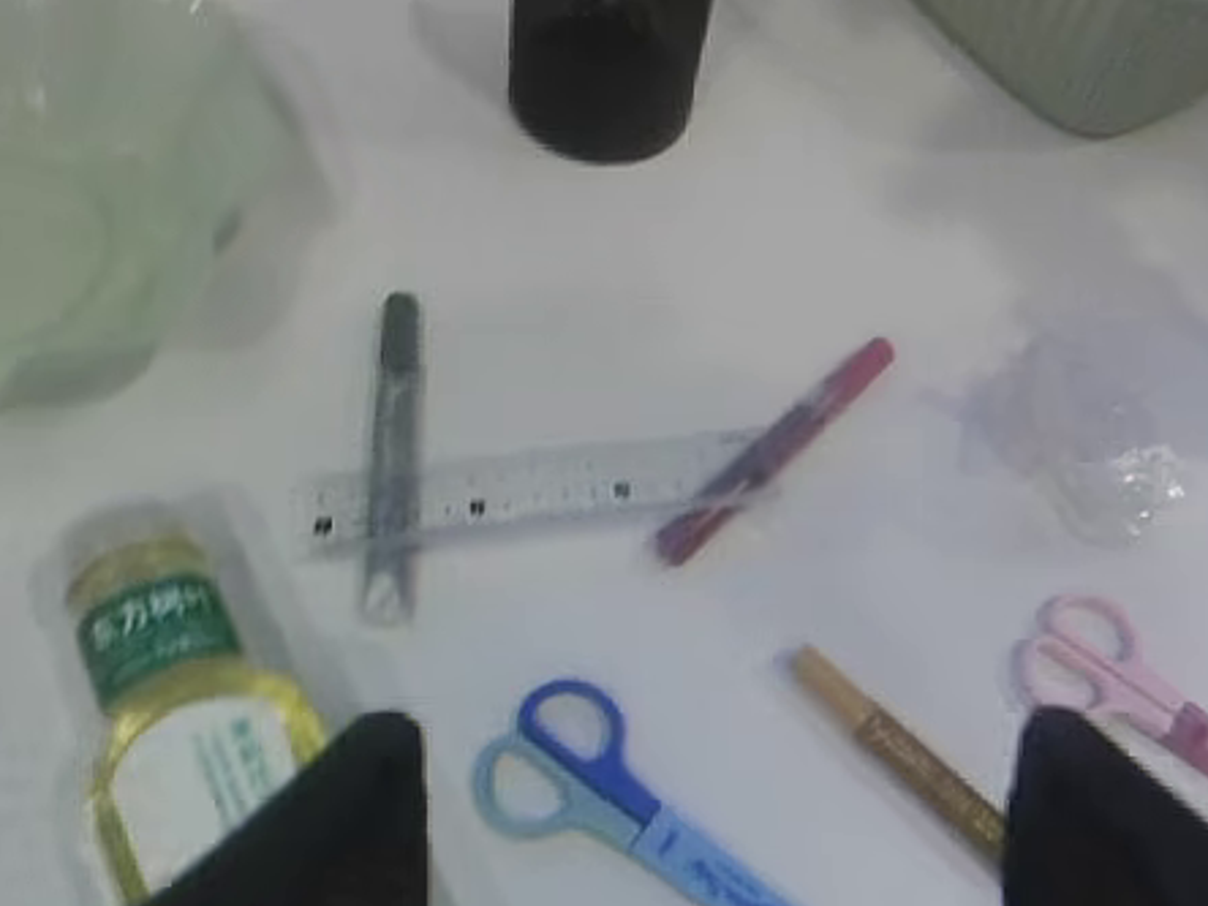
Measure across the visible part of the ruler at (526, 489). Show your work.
True span ≈ 15.0 cm
Edges: (295, 520), (724, 464)
Span in the image = √((724 − 295)² + (520 − 464)²) = 433 px
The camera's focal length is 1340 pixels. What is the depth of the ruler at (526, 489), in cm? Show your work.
Depth = focal length × true span / span in the image = 1340 × 15.0 / 433 = 46.4 cm
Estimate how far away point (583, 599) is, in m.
0.453
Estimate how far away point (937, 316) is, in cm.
54.3
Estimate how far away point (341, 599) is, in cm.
44.0
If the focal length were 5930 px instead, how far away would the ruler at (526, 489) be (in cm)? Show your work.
Depth = focal length × true span / span in the image = 5930 × 15.0 / 433 = 205.4 cm
